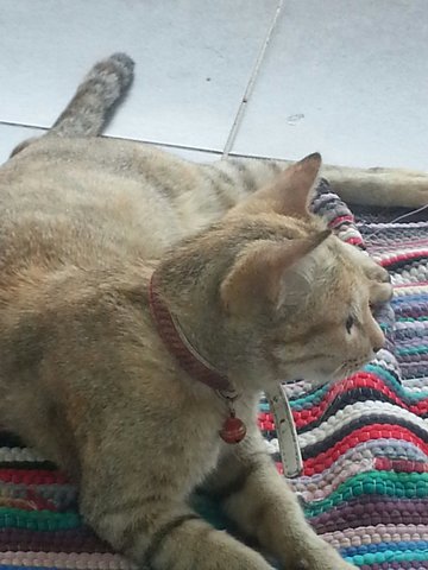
(1) What's the camera's distance to the red collar near (x=182, y=344)?
Solution: 919 millimeters
(2) What's the camera's distance to the spot at pixel (x=156, y=222)?
Solution: 1125 millimeters
(3) What's the camera's distance to the spot at pixel (x=409, y=263)?
Solution: 1188 millimeters
